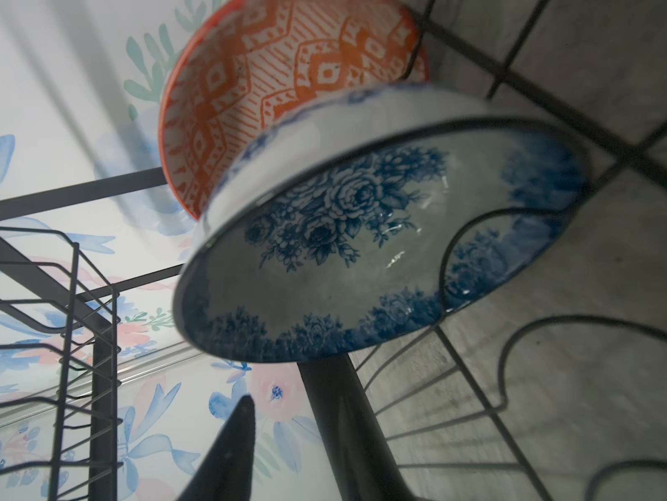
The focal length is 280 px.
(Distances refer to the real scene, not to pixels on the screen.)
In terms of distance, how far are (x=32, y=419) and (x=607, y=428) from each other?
31.38 inches

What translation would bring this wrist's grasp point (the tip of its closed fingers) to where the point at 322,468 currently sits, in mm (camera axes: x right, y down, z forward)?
(-10, 327, 426)

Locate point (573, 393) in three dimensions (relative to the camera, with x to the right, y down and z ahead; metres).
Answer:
(0.084, 0.048, 0.113)

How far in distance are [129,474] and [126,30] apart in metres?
0.629

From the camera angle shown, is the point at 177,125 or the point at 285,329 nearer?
the point at 177,125

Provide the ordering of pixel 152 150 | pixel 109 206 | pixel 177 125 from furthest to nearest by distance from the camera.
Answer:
pixel 109 206
pixel 152 150
pixel 177 125

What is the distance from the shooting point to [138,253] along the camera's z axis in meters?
0.334

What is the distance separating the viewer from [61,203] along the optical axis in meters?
0.146

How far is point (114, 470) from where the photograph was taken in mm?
192

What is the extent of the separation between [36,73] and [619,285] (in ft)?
1.079

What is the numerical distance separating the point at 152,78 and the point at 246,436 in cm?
25.5

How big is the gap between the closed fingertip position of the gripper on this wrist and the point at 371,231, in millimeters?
79

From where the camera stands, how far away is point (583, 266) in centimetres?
10.0

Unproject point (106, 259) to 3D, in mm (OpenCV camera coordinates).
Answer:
(-288, 10, 320)

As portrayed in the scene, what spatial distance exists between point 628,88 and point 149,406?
2.300ft

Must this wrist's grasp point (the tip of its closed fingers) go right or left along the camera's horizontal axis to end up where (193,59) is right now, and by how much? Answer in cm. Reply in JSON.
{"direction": "left", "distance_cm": 3.1}

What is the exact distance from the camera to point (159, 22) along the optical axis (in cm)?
18.7

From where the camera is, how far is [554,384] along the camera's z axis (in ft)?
0.389

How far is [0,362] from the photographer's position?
370 millimetres

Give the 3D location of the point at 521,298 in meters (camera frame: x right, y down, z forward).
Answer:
(0.073, 0.018, 0.122)

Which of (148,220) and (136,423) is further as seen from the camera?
(136,423)

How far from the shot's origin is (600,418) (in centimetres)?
10.8

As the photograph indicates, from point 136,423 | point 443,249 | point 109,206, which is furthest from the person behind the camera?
point 136,423

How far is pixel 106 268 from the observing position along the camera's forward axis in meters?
0.330

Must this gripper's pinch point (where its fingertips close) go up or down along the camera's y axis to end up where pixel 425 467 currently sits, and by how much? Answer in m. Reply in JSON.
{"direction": "down", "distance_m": 0.110}

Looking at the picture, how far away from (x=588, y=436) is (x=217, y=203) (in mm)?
145
